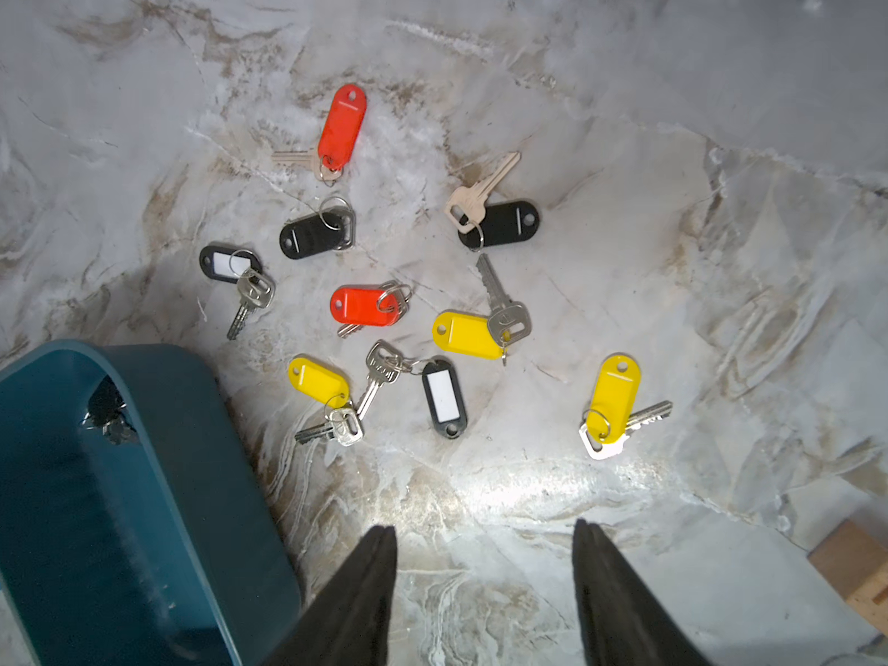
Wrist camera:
Q: If the robot finishes with the yellow-tagged key seen at <314, 380> and moves on to the black tag seen at <510, 223>, is its sideways motion in the image to the left or right?
A: right
Q: Does nudging the yellow tag seen at <458, 331> on its left side, as the camera sees it, move it closer or farther, relative to the wooden block seen at <884, 590>?
A: closer
Q: If a banner gradually covered the image from the bottom up, which of the wooden block seen at <884, 590> or the yellow tag seen at <458, 331> would be hidden first?
A: the wooden block
Q: Once the picture is given a quarter turn to the right, is the black tag seen at <510, 223> positioned lower or higher than the yellow-tagged key seen at <314, 380>?
A: lower
Q: If the wooden block seen at <884, 590> slid into the yellow tag seen at <458, 331>, which way would the yellow tag seen at <458, 331> get knocked from the camera's view, left or right?
A: left
